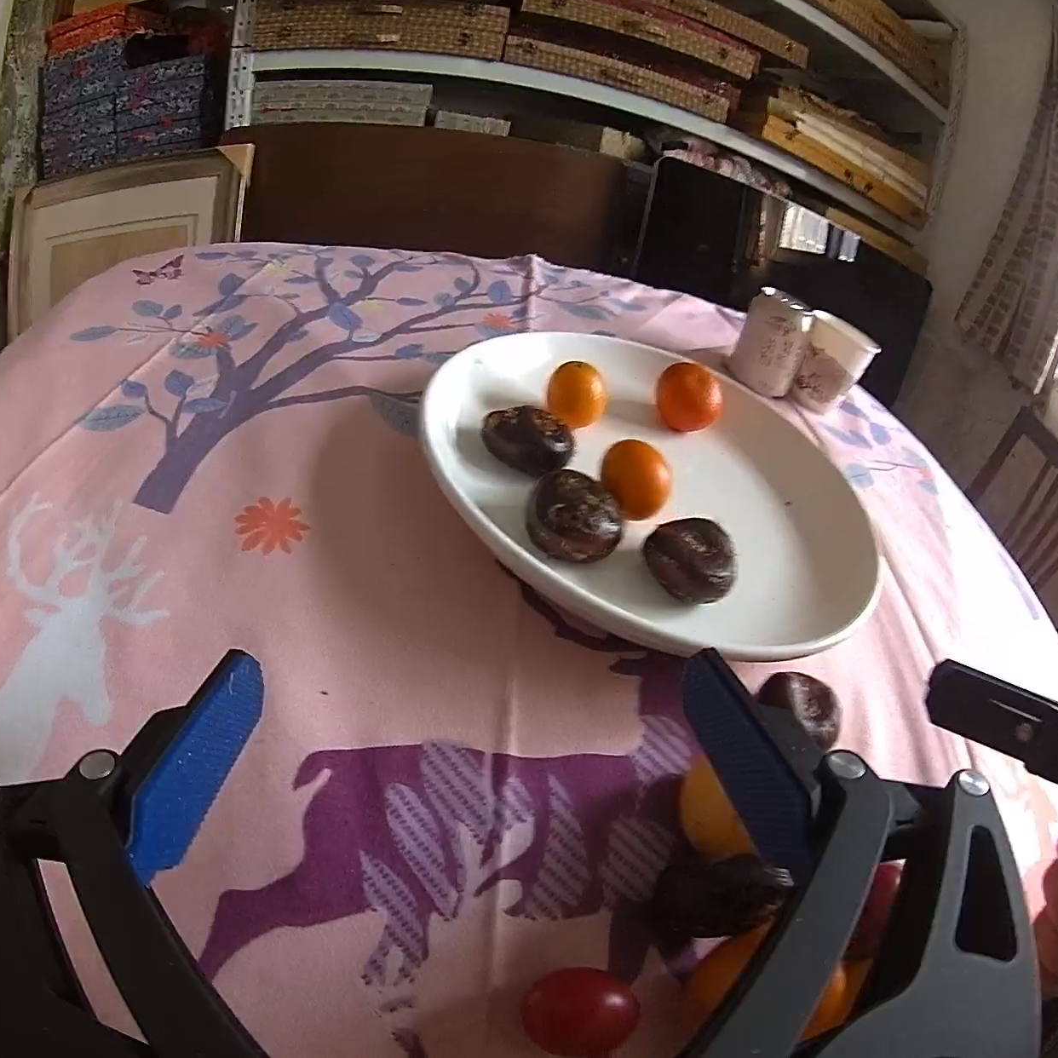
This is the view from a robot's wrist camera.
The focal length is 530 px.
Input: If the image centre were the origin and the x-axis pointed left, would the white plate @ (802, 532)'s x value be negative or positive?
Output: negative
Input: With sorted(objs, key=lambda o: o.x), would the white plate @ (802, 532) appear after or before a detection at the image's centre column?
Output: after
